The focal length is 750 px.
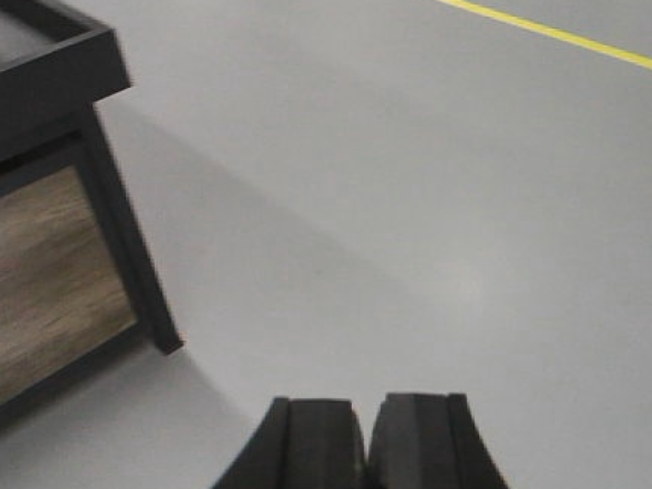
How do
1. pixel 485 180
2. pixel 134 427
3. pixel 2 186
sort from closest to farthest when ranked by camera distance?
pixel 2 186 → pixel 134 427 → pixel 485 180

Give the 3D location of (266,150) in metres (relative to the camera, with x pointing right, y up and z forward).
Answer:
(-0.175, 0.274, 2.187)

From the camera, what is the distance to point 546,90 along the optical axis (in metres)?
2.323

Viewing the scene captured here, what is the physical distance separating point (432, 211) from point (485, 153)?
1.012 ft

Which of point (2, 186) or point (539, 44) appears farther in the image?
point (539, 44)

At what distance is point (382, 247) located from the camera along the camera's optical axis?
1.802 meters

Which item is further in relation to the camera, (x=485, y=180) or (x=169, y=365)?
(x=485, y=180)

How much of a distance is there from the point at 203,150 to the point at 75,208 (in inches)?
37.10

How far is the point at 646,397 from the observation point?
4.582 ft

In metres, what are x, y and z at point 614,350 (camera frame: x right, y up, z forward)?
(0.586, -0.216, 1.490)

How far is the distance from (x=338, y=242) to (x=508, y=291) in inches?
17.04

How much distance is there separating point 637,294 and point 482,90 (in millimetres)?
982

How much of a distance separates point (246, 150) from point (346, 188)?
1.193 ft

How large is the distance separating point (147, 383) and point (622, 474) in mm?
921

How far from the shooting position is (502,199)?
75.32 inches

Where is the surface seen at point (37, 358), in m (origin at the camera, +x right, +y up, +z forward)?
(-0.518, -0.205, 1.380)

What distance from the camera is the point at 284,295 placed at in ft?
5.582

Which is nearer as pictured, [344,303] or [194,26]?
[344,303]

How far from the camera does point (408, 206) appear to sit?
6.315ft

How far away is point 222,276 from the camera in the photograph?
177.1 centimetres

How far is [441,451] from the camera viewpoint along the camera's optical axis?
0.112 metres

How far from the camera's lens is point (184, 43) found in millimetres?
2820

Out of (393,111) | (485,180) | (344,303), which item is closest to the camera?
(344,303)
